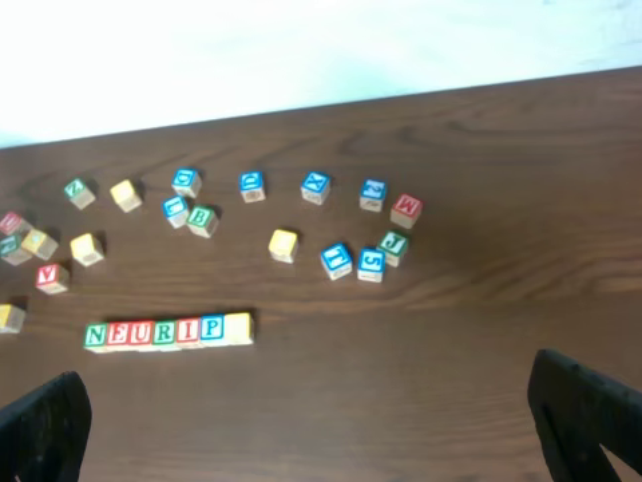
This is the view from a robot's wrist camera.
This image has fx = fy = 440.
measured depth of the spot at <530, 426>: 47.3 cm
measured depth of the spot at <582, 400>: 8.1 cm
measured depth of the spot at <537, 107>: 66.9 cm
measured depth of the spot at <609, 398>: 7.5 cm
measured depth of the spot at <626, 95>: 66.5 cm
